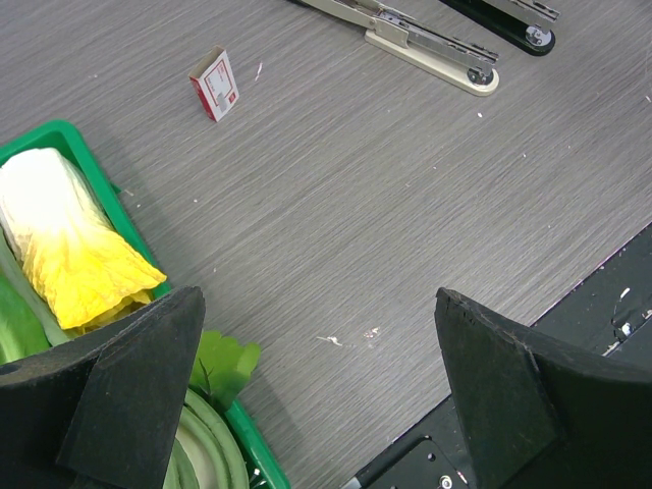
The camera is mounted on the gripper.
In the real scene, the point at (521, 57) and the point at (402, 129) are separated by 6.5 in, point to point.
Relative to the point at (95, 473), the point at (446, 139) is further back by 13.1 in.
The point at (481, 169) has a depth from the camera of 15.9 in.
